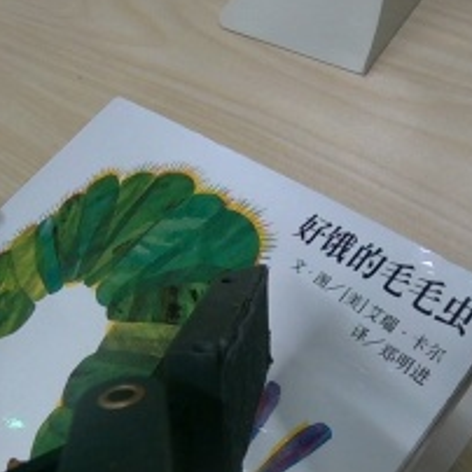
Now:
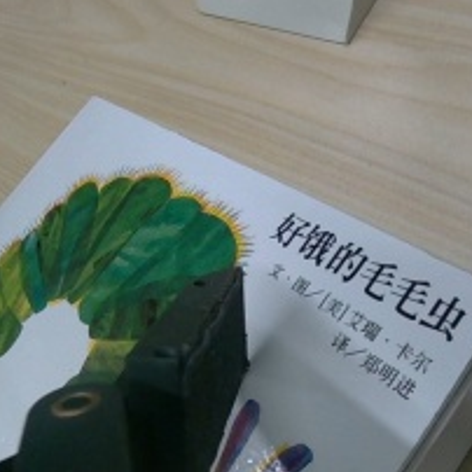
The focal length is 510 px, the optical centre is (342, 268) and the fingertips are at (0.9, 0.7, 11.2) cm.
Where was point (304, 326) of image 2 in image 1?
[324, 317]
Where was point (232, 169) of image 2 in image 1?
[256, 171]
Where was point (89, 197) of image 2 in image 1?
[110, 188]
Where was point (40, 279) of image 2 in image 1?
[56, 262]
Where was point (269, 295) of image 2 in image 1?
[292, 287]
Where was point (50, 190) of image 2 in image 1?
[69, 179]
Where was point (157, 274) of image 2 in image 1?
[179, 263]
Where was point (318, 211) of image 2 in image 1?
[341, 214]
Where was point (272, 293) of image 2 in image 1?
[294, 285]
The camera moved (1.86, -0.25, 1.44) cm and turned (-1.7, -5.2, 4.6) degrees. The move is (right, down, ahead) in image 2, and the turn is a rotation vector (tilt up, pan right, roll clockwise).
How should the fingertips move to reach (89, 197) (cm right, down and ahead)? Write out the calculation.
Same point in image 1: (110, 188)
Lens distortion: small
With the camera's turn undone = (110, 188) rotated by (1.7, 5.2, -4.6) degrees = (157, 192)
Disparity in x = 157 - 89 = 68 px
Pixels from centre = 157 - 342 = -185 px
Depth = (focal length · move right - pixels from centre · move ahead) / disparity = (510 · 1.86 - (-185) · 1.44) / 68 = (948.6 - (-266.4)) / 68 = 1215 / 68 = 17.9 cm
Right of the camera = (x - centre x) · depth / focal length = (89 - 342) · 17.9 / 510 = -8.9 cm
Down from the camera = (y - centre y) · depth / focal length = (197 - 268) · 17.9 / 510 = -2.5 cm
From the fingertips = (right, down, depth) - fingertips = (-8.9, -2.5, 17.9) - (0.9, 0.7, 11.2) = (-9.8, -3.2, 6.7) cm
Would closing now pinch that exact spot? no
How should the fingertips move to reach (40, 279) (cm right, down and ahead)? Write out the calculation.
Same point in image 1: (56, 262)
Lens distortion: small
With the camera's turn undone = (56, 262) rotated by (1.7, 5.2, -4.6) degrees = (114, 268)
Disparity in x = 114 - 40 = 74 px
Pixels from centre = 114 - 342 = -228 px
Depth = (focal length · move right - pixels from centre · move ahead) / disparity = (510 · 1.86 - (-228) · 1.44) / 74 = (948.6 - (-328.32)) / 74 = 1276.92 / 74 = 17.3 cm
Right of the camera = (x - centre x) · depth / focal length = (40 - 342) · 17.3 / 510 = -10.2 cm
Down from the camera = (y - centre y) · depth / focal length = (279 - 268) · 17.3 / 510 = 0.4 cm
From the fingertips = (right, down, depth) - fingertips = (-10.2, 0.4, 17.3) - (0.9, 0.7, 11.2) = (-11.1, -0.3, 6.1) cm
Would closing now pinch that exact spot? no
